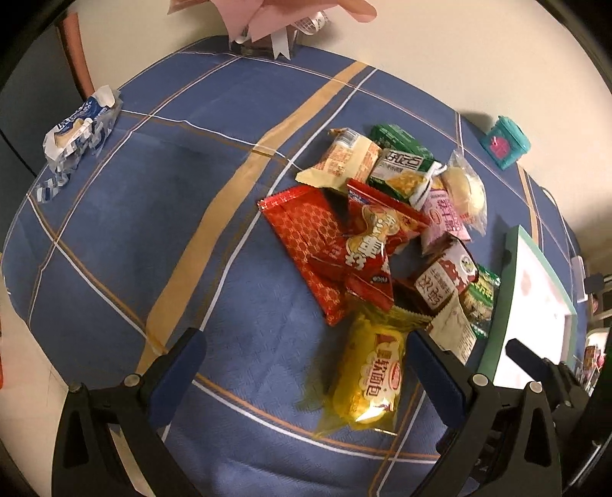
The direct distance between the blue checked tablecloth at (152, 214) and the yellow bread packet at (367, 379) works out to 229 mm.
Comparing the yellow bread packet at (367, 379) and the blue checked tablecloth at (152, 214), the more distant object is the blue checked tablecloth.
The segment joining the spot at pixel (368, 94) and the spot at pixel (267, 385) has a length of 415 mm.
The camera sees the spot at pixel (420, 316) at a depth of 169 mm.
